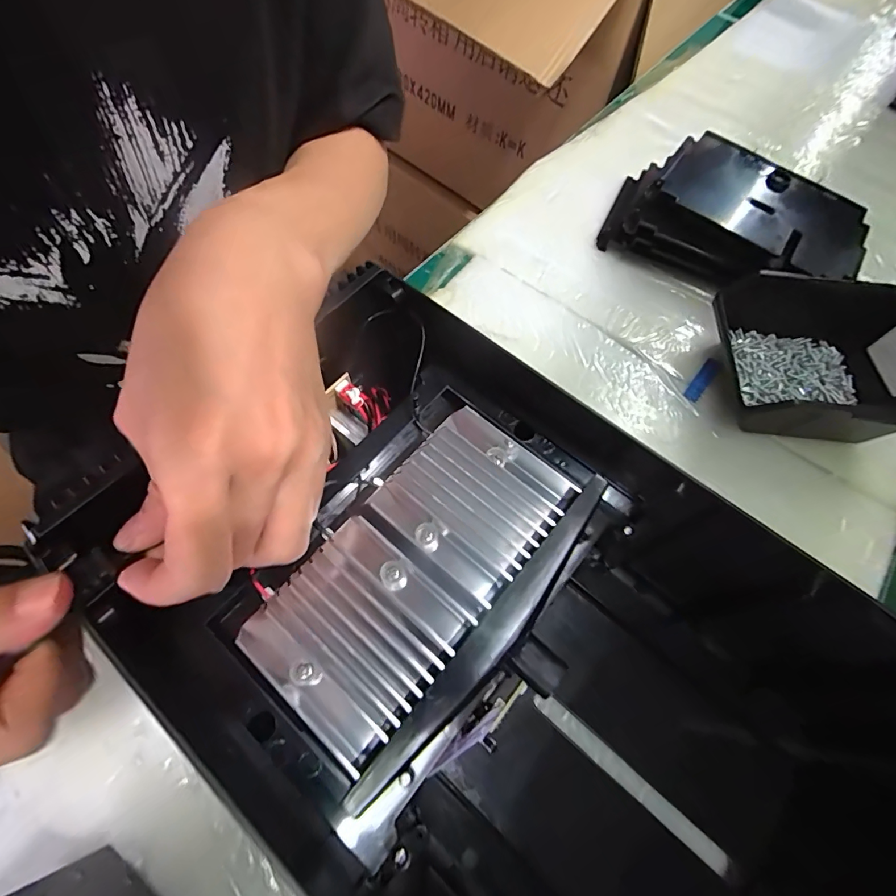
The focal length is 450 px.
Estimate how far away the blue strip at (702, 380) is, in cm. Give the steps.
Edges: (717, 359), (687, 400)
Physical span ≈ 4.1 cm
Apparent span = √((717 - 687)² + (400 - 359)²) = 51 px
Distance = focal length × physical span / apparent span = 450 × 4.1 / 51 = 36.2 cm
